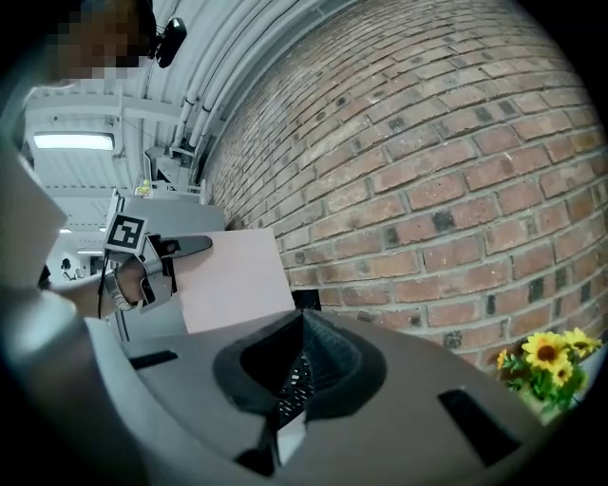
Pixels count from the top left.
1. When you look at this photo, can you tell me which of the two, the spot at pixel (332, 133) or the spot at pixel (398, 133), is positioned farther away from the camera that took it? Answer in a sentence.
The spot at pixel (332, 133) is more distant.
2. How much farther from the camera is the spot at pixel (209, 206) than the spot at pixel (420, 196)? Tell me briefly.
418 millimetres more distance.
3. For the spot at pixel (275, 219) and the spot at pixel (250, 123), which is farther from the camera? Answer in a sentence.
The spot at pixel (250, 123) is more distant.
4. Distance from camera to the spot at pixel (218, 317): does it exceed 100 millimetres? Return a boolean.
true
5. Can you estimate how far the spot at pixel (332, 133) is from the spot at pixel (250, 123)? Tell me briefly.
Somewhere around 671 millimetres.
